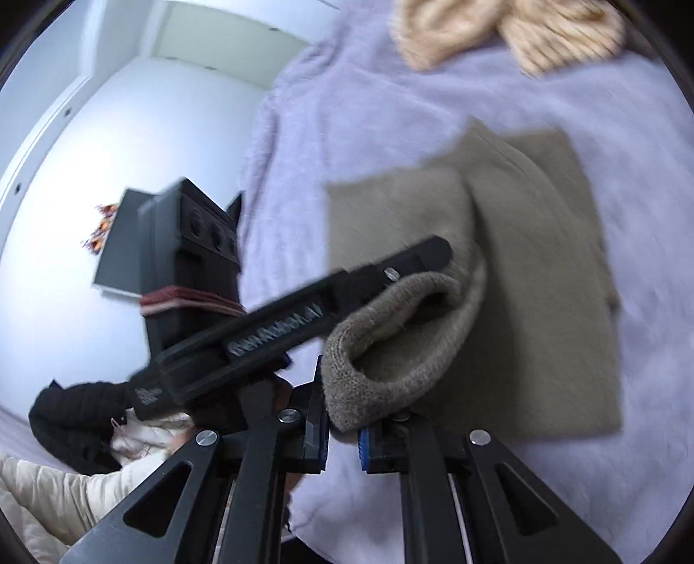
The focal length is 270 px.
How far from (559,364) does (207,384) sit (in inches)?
7.54

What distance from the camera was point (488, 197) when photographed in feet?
0.634

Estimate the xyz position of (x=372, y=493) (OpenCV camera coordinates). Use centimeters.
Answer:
(3.2, 20.1, 21.3)

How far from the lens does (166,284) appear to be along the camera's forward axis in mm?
95

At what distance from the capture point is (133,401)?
0.293 feet

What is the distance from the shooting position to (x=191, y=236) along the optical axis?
10.7 cm

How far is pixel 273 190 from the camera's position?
650 mm

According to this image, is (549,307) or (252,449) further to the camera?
(549,307)

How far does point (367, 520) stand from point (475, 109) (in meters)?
0.456

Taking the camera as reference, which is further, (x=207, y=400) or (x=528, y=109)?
(x=528, y=109)

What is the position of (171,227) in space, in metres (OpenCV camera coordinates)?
(-0.075, -0.030, 0.098)

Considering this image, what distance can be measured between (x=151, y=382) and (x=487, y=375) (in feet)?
0.662

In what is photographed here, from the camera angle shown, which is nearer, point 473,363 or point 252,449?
point 252,449

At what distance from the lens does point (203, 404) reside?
8.7 centimetres

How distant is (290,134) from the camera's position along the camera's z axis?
69.2 centimetres

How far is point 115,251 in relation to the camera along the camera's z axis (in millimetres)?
1182

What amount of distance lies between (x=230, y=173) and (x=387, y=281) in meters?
2.152

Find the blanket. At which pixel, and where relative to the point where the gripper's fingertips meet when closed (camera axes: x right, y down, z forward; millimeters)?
[347, 109], offset (11, -400, 301)
